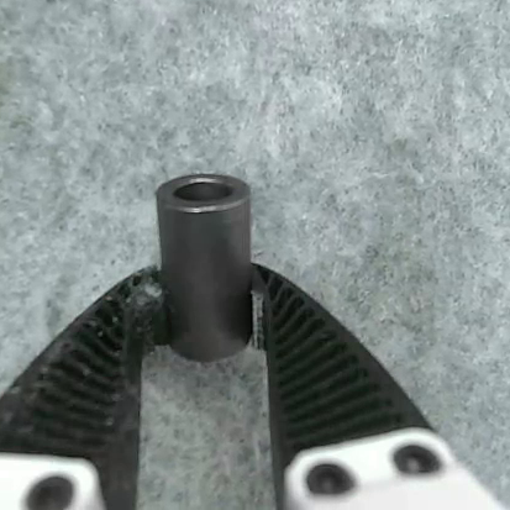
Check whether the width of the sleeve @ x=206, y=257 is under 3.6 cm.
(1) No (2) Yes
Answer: (2) Yes
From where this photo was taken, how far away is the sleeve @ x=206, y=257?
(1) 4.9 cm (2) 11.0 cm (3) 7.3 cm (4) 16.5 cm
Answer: (2) 11.0 cm
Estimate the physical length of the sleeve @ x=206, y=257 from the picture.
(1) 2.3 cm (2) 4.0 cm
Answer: (2) 4.0 cm
